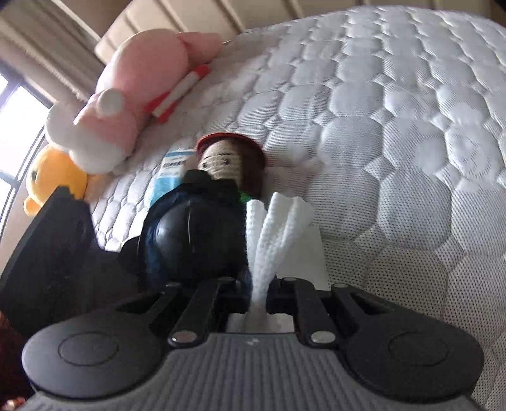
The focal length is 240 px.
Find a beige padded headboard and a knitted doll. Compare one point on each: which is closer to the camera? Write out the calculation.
Beige padded headboard: pixel (229, 17), depth ≈ 50.6 cm
Knitted doll: pixel (232, 156), depth ≈ 21.9 cm
Compare the depths: 21.9 < 50.6
Closer to the camera: knitted doll
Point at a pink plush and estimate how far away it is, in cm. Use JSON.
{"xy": [153, 60], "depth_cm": 39.3}
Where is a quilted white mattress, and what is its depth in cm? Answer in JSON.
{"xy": [376, 113], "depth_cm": 22.1}
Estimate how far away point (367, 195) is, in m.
0.19
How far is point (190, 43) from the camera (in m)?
0.43
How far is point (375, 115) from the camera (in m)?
0.22
